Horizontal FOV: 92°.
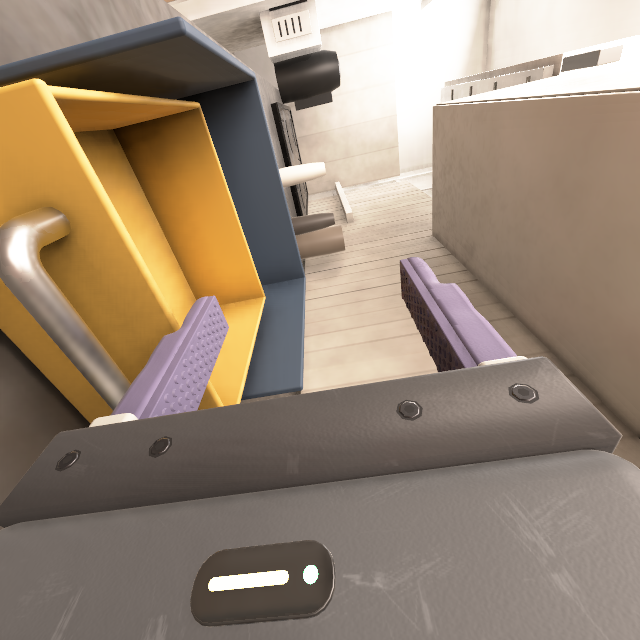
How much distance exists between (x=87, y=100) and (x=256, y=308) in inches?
8.59

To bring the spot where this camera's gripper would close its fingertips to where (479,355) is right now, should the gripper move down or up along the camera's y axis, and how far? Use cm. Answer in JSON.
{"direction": "down", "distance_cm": 2.2}

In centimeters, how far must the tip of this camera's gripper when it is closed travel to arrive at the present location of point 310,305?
102.2

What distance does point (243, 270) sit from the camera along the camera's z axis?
32.8 centimetres

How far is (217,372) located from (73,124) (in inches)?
7.15

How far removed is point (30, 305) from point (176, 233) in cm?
21.6

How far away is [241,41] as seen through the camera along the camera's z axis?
2.006 m

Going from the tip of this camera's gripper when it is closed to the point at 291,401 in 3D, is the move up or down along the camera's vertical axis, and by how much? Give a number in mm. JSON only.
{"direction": "down", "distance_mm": 30}

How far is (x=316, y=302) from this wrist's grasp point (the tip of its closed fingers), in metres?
1.031

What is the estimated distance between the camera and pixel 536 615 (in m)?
0.033

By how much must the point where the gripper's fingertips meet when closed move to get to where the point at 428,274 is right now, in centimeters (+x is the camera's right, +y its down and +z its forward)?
(4.9, -0.6, -2.7)

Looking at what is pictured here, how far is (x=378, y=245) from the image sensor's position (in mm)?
1520

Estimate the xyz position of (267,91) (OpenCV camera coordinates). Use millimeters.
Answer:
(-242, -1053, 1427)

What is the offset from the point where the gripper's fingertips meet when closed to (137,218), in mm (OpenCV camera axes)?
(-152, -75, 115)

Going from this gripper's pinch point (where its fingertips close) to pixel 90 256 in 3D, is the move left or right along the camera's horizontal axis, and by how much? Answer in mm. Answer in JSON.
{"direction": "left", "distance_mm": 92}

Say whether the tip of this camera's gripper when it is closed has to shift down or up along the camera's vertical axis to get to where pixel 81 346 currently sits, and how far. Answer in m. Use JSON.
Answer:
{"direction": "down", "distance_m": 0.022}

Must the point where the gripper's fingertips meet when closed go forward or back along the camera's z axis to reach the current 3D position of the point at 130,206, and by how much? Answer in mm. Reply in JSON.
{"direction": "forward", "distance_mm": 108}

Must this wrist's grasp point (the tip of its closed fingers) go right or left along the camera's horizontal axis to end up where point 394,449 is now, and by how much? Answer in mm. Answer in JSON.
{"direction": "right", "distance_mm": 18}

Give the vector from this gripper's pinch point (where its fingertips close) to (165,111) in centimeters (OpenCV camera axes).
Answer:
(-10.5, -13.7, 6.9)

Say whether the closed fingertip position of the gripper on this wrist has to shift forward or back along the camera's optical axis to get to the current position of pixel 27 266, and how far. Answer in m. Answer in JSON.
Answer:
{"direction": "back", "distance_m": 0.048}
